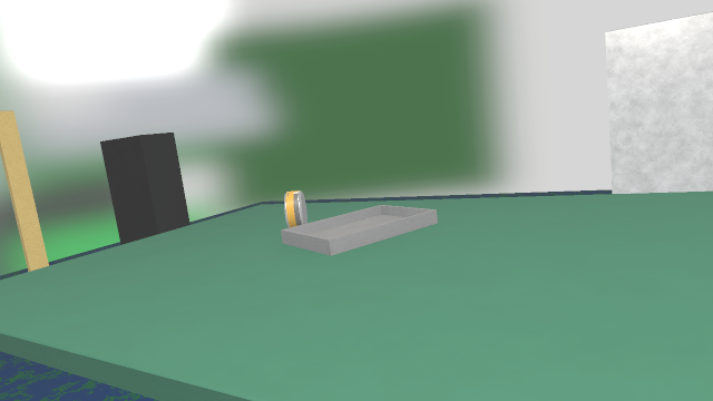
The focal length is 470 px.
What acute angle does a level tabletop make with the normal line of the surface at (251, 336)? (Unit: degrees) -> 90
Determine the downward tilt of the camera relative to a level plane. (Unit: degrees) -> 9
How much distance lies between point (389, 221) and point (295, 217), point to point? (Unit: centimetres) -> 18.8
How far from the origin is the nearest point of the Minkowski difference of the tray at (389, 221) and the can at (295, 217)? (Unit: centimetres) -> 2.9
